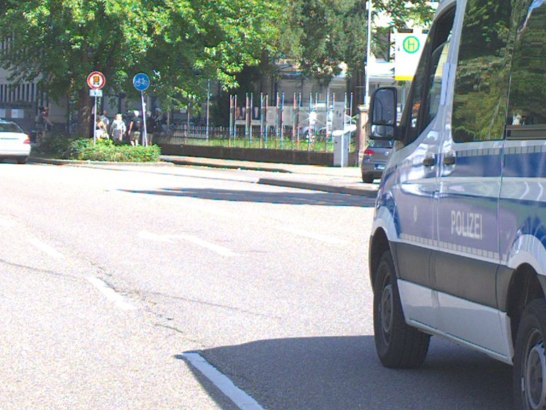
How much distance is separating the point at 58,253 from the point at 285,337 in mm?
8255

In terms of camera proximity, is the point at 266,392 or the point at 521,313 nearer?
the point at 521,313

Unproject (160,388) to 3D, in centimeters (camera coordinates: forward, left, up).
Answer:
(1148, 62, -100)

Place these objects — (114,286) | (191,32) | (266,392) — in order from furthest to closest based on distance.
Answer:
(191,32) > (114,286) > (266,392)

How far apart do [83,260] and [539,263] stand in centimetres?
1201

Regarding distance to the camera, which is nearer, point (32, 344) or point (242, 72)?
point (32, 344)

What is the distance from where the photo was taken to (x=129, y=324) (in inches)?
586

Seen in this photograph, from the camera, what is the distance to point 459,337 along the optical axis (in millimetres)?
11066

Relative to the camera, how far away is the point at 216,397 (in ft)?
36.9

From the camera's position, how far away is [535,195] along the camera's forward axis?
9422 mm

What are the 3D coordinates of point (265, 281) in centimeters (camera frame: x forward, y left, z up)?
(1854, 6, -67)

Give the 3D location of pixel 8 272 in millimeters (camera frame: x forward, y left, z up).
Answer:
(19431, 2463, -626)

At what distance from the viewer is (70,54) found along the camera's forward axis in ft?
234

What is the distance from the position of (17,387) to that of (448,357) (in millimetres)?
2445

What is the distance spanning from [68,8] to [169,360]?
56.5m

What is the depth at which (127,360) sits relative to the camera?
1265cm

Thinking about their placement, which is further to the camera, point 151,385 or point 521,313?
point 151,385

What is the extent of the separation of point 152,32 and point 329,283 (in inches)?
2035

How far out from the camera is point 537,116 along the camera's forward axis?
369 inches

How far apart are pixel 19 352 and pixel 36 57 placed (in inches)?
2592

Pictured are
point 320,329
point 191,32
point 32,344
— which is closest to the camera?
point 32,344

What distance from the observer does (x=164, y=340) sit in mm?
13794

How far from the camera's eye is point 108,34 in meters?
69.4
